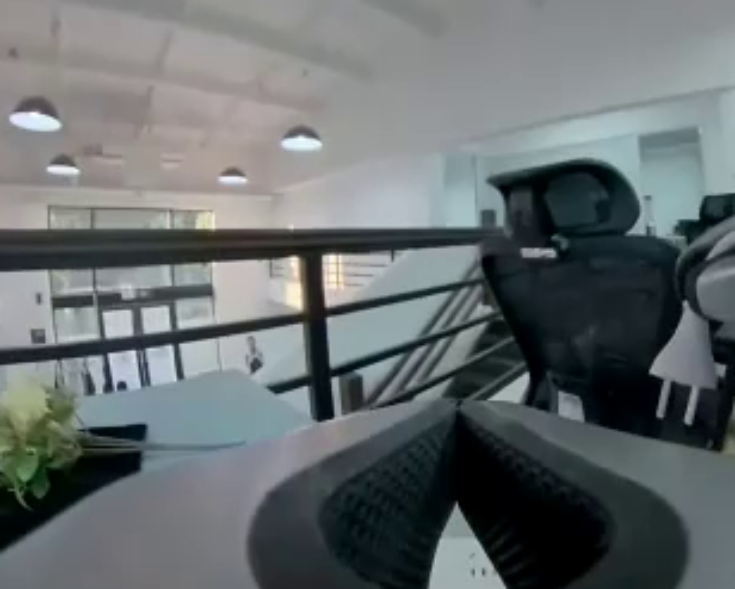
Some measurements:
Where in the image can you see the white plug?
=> 683,356
